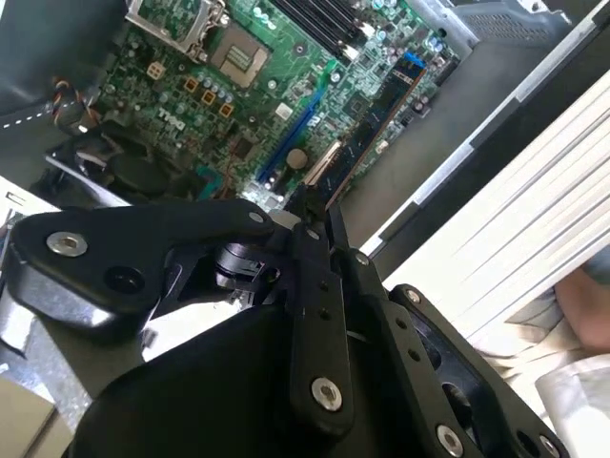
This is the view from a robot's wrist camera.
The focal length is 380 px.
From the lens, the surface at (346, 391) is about 66 mm away.
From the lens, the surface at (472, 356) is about 97 mm away.
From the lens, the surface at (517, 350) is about 722 mm away.
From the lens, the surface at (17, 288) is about 64 mm away.
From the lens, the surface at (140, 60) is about 329 mm away.
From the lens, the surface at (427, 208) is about 228 mm away.
